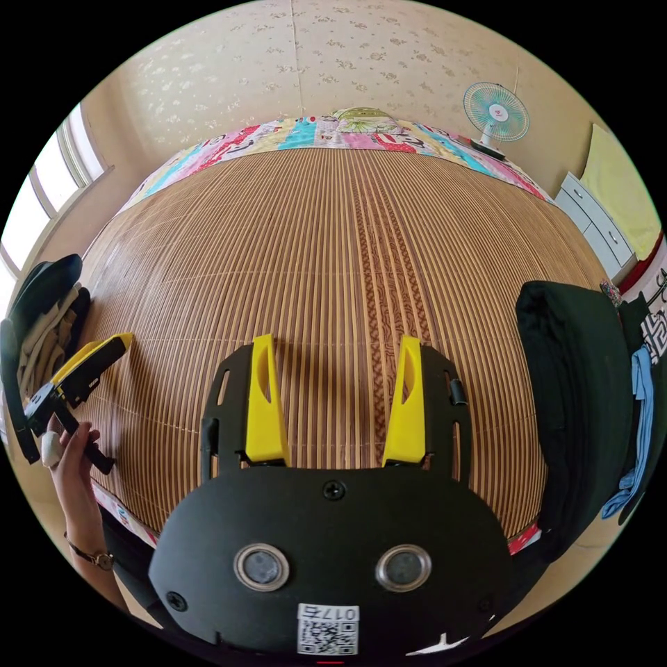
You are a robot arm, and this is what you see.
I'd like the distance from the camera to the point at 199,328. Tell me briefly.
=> Roughly 147 millimetres.
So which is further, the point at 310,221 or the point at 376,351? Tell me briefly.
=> the point at 310,221
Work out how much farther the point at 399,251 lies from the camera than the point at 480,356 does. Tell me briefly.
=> It's 44 millimetres farther away.
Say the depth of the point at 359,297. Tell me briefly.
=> Maybe 156 millimetres.
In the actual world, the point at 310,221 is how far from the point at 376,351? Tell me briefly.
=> Estimated: 169 millimetres.
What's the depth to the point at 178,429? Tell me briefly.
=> 113 millimetres.
